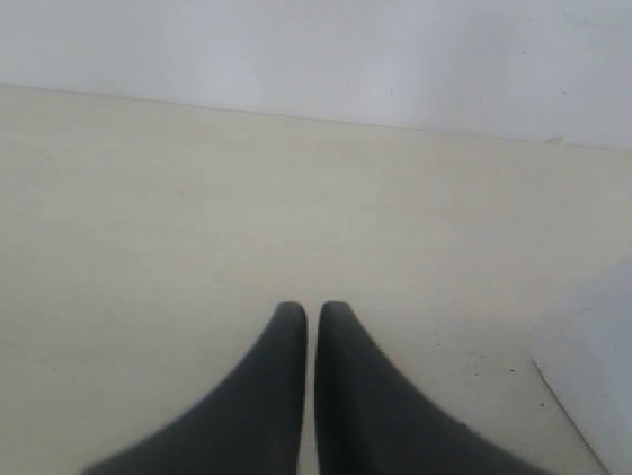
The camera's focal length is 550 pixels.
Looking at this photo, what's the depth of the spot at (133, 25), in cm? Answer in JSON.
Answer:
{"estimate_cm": 58.0}
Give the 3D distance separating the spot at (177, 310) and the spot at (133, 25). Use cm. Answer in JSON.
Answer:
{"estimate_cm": 34.6}
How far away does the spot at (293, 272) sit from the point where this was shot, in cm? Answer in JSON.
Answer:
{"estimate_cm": 43.8}
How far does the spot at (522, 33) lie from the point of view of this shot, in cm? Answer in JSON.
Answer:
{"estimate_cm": 58.8}
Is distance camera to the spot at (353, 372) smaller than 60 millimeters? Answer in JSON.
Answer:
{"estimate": false}
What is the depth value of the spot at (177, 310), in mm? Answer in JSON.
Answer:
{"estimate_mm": 392}
